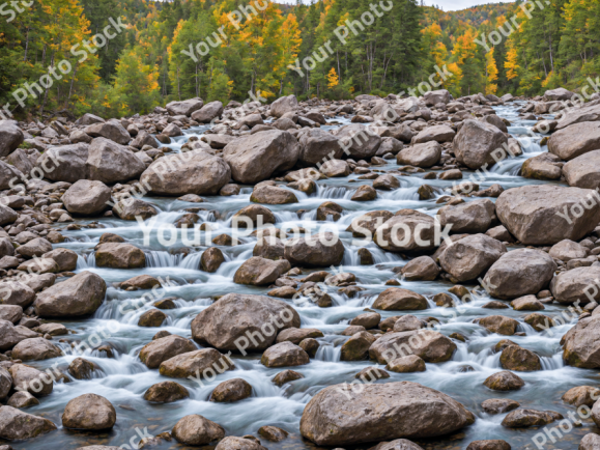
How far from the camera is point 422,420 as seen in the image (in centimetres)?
638

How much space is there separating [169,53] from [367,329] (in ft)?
194

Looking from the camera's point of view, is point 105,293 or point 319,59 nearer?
point 105,293

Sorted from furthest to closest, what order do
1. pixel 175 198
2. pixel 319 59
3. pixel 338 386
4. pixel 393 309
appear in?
pixel 319 59 → pixel 175 198 → pixel 393 309 → pixel 338 386

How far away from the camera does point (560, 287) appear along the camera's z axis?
1042 cm

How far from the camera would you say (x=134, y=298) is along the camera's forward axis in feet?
37.2

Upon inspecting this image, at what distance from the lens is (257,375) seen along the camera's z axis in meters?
8.31

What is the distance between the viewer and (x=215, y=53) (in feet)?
172

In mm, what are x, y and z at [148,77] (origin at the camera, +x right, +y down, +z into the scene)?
(-13757, -13435, 50532)

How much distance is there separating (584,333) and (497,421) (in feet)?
8.30

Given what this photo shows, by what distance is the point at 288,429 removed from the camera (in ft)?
22.8

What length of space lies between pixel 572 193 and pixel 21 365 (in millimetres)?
12109

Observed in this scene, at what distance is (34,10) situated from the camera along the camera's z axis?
3569 cm

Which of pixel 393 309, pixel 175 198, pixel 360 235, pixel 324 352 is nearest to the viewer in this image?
pixel 324 352

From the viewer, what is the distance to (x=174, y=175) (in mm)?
18571

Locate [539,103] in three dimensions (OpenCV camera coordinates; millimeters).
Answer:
(15143, -7702, 34644)

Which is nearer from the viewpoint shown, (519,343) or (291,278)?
(519,343)

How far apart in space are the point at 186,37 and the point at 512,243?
4783 centimetres

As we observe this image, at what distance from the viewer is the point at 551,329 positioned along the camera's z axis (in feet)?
31.2

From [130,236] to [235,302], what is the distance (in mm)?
7179

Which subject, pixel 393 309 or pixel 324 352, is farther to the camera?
pixel 393 309

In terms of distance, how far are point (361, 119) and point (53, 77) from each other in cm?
2029

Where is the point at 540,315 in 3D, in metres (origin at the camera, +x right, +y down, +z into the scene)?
(4.24, 1.60, 9.66)
